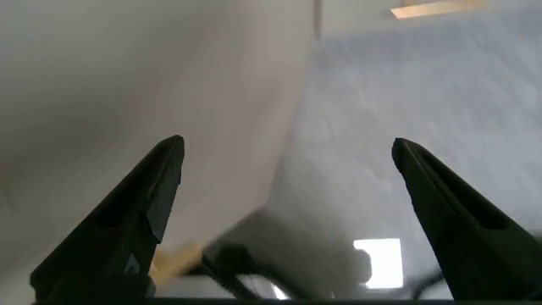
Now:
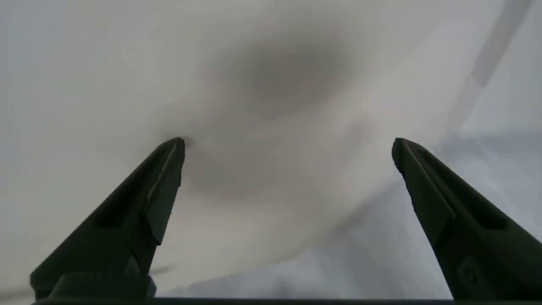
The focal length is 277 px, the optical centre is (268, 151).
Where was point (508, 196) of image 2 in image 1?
[357, 91]
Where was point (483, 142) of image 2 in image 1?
[343, 48]
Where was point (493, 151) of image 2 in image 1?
[349, 55]
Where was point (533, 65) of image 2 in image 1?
out of view
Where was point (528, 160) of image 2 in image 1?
[372, 62]
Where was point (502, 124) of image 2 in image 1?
[347, 24]
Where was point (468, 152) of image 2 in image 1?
[332, 57]
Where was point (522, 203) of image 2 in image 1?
[365, 96]
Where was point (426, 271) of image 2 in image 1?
[299, 156]
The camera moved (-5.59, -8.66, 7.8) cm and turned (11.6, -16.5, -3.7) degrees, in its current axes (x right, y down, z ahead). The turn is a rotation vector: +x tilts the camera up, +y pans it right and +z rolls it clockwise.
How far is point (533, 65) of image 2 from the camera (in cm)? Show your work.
Same point in image 1: out of view, so can't triangulate
Depth ~ 30.1 cm
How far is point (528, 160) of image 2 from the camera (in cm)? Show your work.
Same point in image 1: (372, 62)
Lens distortion: too large to triangulate
Depth ~ 54.5 cm
